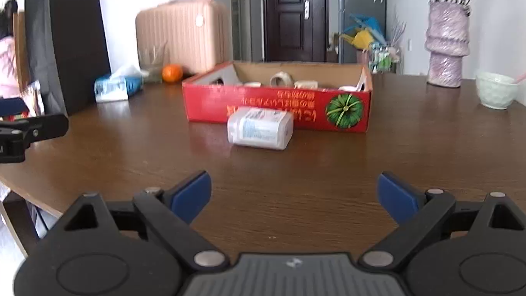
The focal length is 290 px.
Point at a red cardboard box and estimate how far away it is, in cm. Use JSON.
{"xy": [278, 104], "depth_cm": 45.6}
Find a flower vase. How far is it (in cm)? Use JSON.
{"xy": [447, 50], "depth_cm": 69.1}
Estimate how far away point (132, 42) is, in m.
3.078
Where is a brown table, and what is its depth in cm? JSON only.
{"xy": [333, 168], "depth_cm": 34.9}
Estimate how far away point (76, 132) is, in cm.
43.8
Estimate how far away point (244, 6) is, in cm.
416.2
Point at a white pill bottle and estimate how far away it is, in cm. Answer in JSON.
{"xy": [261, 128], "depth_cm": 38.8}
